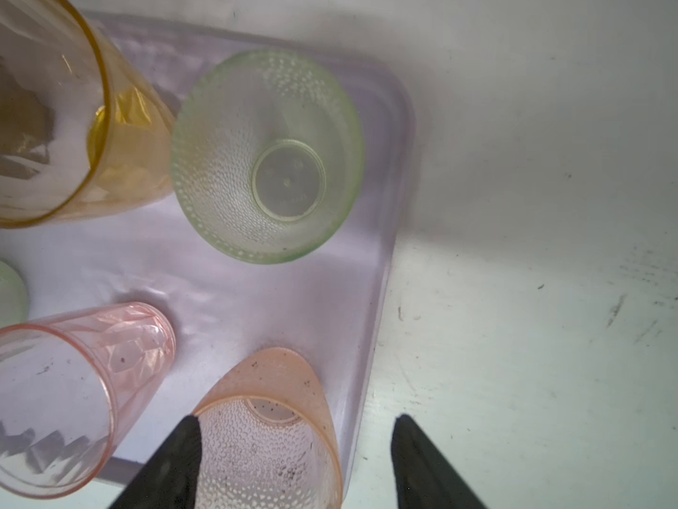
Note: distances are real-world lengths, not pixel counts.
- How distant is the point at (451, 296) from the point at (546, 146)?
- 0.097 m.
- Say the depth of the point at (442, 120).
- 0.197 m.
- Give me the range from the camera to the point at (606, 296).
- 0.214 m.
